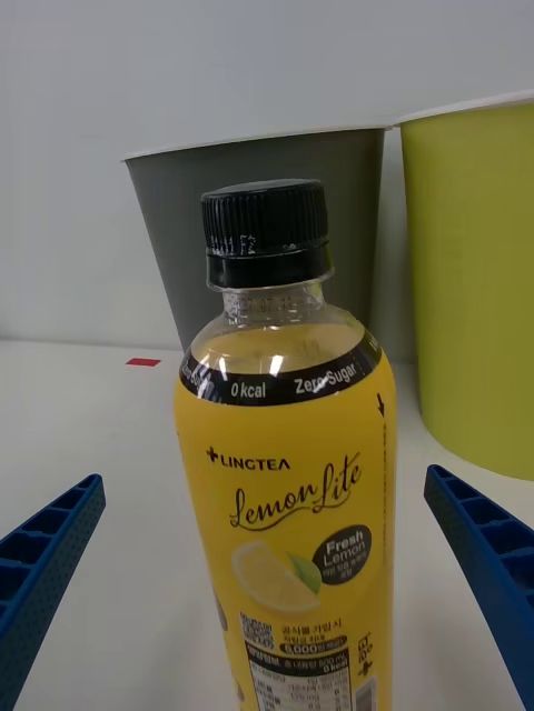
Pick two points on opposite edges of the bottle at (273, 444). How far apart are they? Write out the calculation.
True span ~ 5.7 cm
Endpoints: (179, 444), (395, 444)
Span in pixels = 395 - 179 = 216 px
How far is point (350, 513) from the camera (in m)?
0.109
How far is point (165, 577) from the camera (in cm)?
25.4
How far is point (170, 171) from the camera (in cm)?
27.2
